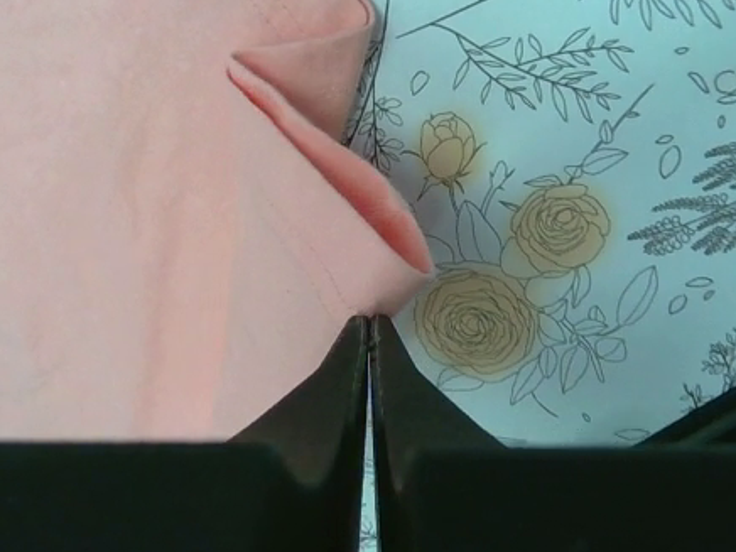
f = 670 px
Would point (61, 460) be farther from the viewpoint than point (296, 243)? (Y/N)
N
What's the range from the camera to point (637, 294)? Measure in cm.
19.0 centimeters
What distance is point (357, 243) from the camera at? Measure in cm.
17.1 centimeters
